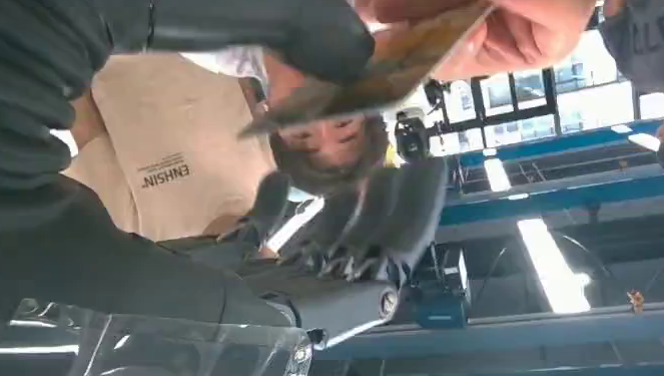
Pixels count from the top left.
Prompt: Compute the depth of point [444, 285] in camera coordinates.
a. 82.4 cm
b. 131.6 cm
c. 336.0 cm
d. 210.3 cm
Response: d. 210.3 cm

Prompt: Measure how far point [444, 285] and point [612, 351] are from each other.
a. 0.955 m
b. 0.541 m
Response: a. 0.955 m

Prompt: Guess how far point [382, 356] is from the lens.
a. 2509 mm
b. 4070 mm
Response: a. 2509 mm

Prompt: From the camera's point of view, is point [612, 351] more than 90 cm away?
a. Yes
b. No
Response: a. Yes

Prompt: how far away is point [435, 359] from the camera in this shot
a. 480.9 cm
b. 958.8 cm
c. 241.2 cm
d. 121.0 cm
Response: c. 241.2 cm

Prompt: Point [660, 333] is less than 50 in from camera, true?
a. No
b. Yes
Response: a. No

